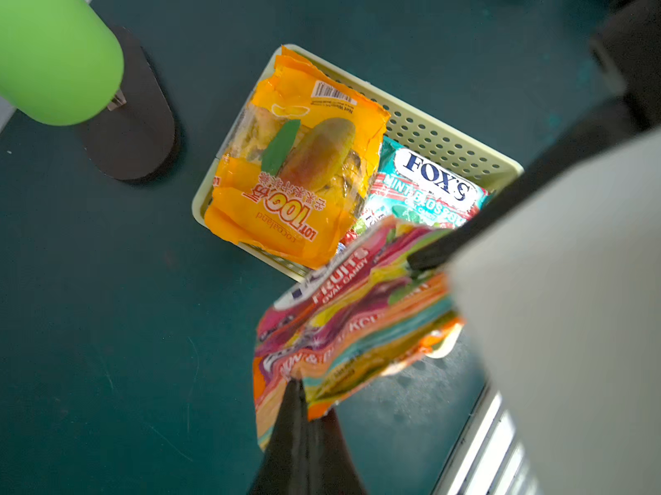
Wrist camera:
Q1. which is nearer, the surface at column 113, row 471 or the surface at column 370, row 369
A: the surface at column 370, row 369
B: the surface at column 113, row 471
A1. A: the surface at column 370, row 369

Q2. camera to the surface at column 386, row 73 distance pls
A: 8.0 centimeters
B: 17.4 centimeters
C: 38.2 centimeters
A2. C: 38.2 centimeters

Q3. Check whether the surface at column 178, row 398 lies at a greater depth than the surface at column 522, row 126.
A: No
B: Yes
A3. A: No

